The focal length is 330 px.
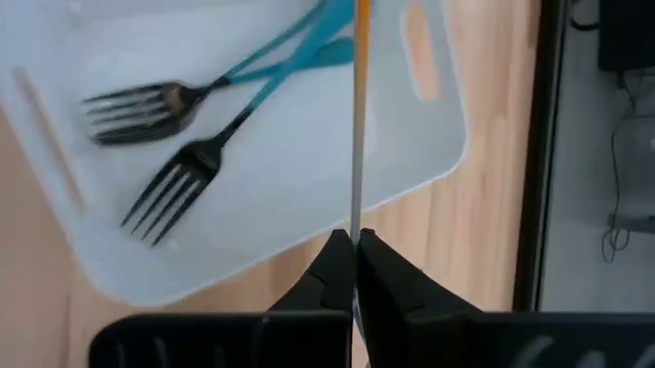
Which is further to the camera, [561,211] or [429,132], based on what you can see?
[561,211]

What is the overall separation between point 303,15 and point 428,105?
10.3cm

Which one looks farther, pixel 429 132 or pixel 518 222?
pixel 518 222

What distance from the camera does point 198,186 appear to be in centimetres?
19.7

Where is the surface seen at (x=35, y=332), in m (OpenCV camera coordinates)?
(-0.151, 0.077, 0.171)

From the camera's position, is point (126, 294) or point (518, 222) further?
point (518, 222)

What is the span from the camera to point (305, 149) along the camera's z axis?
23.1 cm

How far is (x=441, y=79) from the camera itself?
7.67 inches

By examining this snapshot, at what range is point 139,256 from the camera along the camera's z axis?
15.8cm

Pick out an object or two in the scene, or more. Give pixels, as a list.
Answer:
- orange-handled utensil (357, 112)

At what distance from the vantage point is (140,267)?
147mm

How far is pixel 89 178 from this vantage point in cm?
17.7

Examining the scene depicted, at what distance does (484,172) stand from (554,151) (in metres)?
0.091

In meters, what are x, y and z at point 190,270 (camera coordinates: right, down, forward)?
(-0.060, 0.038, 0.148)

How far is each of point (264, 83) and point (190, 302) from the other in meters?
0.146

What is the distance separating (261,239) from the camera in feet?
0.714

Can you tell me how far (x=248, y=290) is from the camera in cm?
22.3

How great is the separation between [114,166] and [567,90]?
1.432 ft
